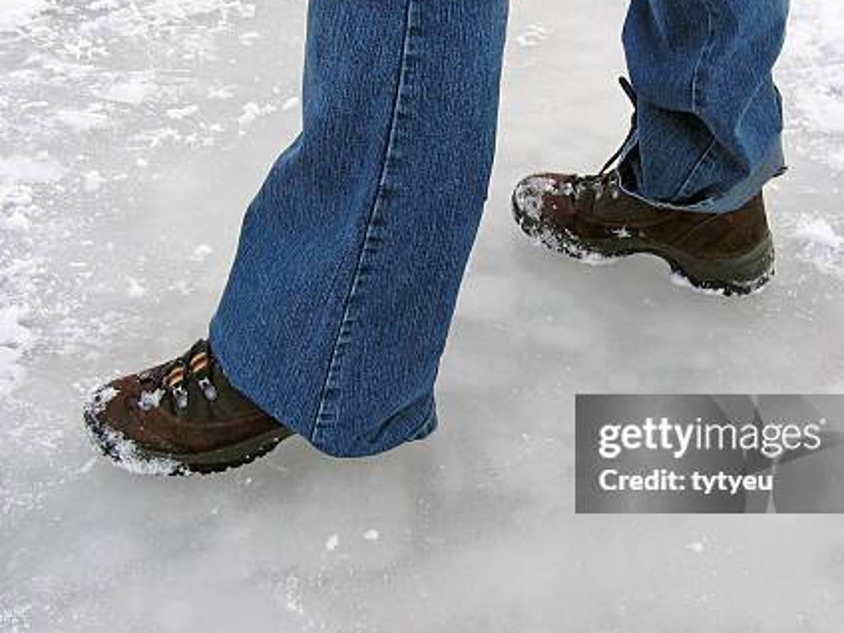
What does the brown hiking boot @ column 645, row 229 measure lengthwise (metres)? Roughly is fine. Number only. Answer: 0.3
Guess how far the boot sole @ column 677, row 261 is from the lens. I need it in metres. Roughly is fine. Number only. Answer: 1.8
